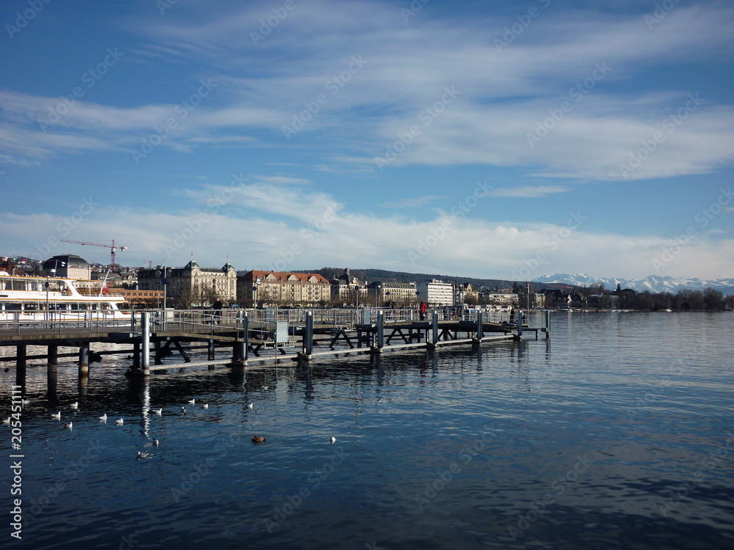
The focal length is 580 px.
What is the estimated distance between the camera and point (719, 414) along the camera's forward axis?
24.1 metres

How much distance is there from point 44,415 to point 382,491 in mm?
15744

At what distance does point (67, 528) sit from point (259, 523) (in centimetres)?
400

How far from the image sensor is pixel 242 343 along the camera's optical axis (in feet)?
128

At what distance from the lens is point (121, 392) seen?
28781mm

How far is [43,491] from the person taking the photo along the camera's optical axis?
1437 centimetres

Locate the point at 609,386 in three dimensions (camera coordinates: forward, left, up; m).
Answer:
(31.83, -13.30, -6.10)

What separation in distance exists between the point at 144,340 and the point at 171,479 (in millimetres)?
18326

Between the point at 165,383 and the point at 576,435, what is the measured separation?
2173 cm

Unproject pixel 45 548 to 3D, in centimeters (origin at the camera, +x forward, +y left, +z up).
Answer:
(1134, 627, -534)

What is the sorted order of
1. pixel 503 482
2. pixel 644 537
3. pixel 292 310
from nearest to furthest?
1. pixel 644 537
2. pixel 503 482
3. pixel 292 310

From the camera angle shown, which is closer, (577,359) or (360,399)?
(360,399)

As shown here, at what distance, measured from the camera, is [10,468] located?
16000mm

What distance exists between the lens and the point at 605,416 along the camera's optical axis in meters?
23.4

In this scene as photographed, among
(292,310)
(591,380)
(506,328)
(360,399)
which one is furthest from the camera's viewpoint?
(506,328)

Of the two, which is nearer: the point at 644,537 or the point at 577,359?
the point at 644,537

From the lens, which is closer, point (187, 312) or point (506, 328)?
point (187, 312)

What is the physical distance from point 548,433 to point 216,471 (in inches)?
454

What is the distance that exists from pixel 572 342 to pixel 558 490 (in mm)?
59343

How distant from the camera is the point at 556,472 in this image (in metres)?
16.1

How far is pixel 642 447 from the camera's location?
1875cm

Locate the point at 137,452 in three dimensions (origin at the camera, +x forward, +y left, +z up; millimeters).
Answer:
(17766, 7018, -5424)

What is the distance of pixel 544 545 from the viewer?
11.6m
